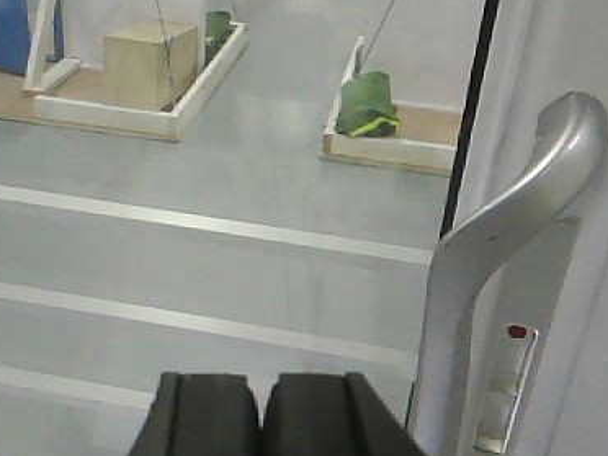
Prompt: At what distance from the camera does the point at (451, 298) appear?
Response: 13.5 inches

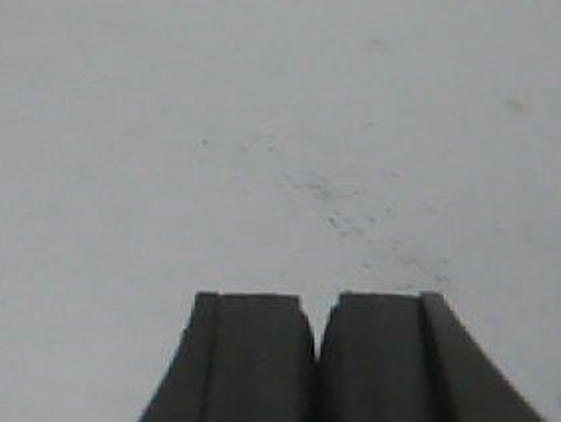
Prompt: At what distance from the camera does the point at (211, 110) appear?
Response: 72.7 inches

